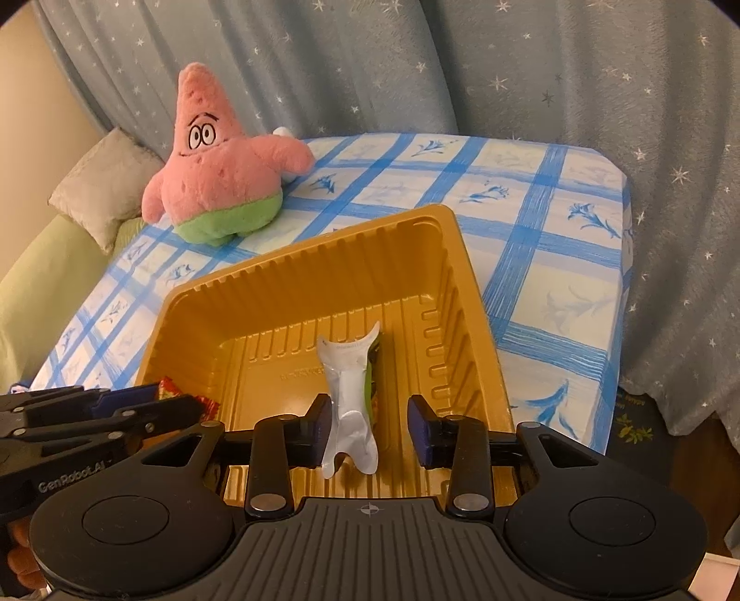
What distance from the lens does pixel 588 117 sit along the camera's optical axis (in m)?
0.351

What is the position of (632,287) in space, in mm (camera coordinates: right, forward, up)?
(556, 576, 69)

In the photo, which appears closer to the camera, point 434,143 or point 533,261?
point 533,261

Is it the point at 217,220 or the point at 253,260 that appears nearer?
the point at 253,260

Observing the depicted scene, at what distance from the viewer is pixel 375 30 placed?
36.4cm

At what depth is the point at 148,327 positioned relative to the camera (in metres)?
0.395

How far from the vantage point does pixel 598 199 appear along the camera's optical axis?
0.297 metres

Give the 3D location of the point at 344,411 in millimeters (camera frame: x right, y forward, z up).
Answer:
(-15, 214, -58)

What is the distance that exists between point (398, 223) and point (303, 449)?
18.7 cm

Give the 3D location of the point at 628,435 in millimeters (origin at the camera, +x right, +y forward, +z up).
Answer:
(739, 741, -328)

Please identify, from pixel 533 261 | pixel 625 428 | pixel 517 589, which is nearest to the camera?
pixel 517 589

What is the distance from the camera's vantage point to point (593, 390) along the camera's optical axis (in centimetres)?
19.2

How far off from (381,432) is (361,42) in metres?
0.519

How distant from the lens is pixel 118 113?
943 millimetres

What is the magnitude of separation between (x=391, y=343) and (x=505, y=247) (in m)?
0.139

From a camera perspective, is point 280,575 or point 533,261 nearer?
point 280,575

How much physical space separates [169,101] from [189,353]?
946 mm

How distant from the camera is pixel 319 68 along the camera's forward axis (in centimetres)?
57.2

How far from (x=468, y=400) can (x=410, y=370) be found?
71 millimetres

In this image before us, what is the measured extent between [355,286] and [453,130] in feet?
1.214

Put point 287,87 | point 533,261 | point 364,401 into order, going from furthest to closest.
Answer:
1. point 287,87
2. point 533,261
3. point 364,401

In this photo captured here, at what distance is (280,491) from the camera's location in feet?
0.200

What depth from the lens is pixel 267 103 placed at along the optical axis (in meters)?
0.648
